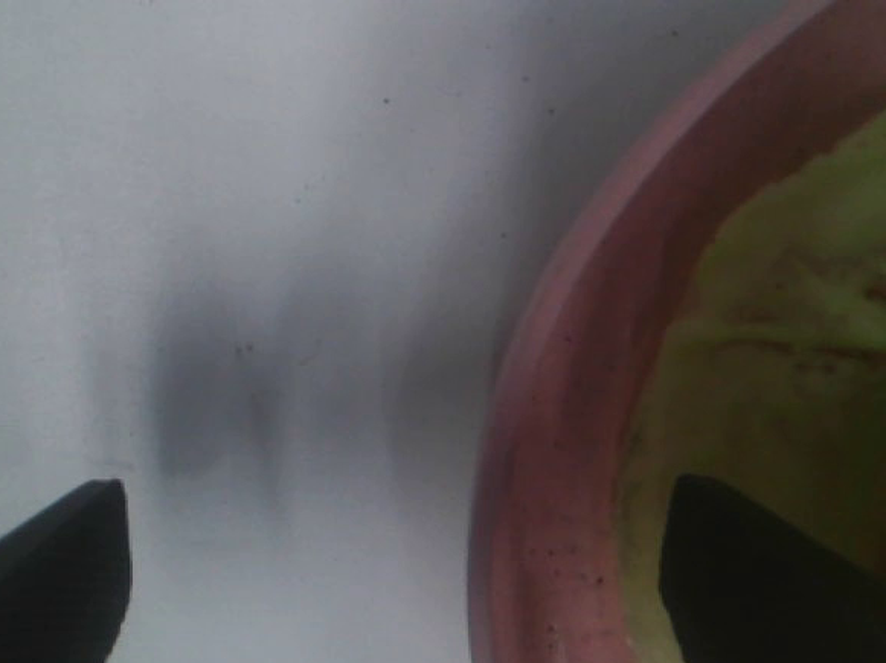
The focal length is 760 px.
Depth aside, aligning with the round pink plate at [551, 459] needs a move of 2.6 centimetres right and 0.8 centimetres up.
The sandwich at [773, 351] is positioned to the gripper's right.
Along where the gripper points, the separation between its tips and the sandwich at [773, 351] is 0.6 centimetres.
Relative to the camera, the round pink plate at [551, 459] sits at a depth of 12.6 centimetres.
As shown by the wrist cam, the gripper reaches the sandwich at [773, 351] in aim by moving up.
